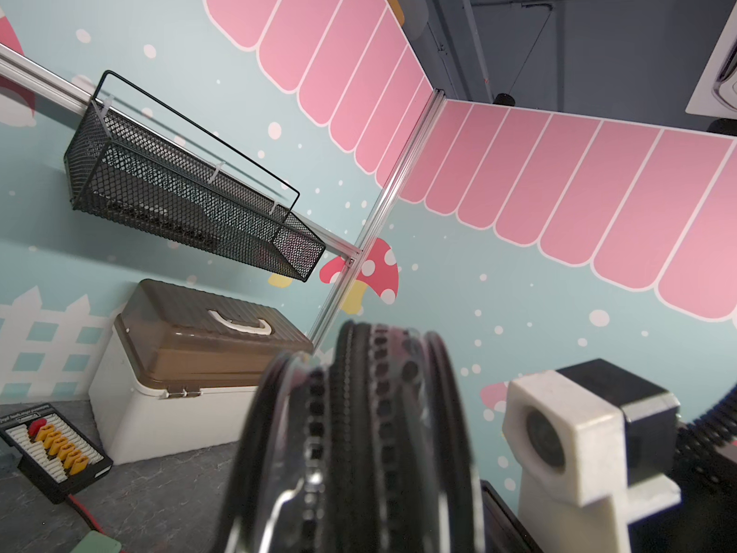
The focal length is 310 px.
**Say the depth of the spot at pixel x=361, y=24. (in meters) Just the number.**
0.68

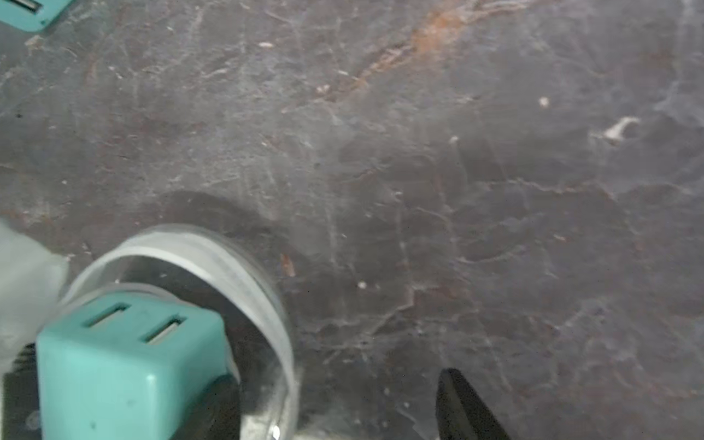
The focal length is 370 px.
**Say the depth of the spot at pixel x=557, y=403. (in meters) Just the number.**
0.11

